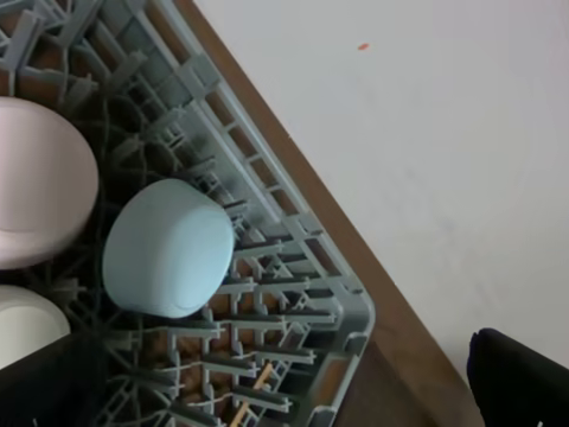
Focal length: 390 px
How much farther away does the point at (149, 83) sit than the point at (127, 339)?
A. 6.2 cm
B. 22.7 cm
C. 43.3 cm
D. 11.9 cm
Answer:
A. 6.2 cm
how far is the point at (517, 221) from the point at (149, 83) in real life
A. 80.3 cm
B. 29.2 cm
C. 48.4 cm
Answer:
C. 48.4 cm
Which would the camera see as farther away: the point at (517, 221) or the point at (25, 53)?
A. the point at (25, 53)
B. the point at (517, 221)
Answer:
B. the point at (517, 221)
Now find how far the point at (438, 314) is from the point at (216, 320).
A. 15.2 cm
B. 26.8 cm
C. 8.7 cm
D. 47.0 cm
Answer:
D. 47.0 cm
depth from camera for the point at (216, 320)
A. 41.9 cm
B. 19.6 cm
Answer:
A. 41.9 cm
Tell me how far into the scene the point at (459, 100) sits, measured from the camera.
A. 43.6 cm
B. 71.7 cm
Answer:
A. 43.6 cm
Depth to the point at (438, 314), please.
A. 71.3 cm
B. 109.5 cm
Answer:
A. 71.3 cm
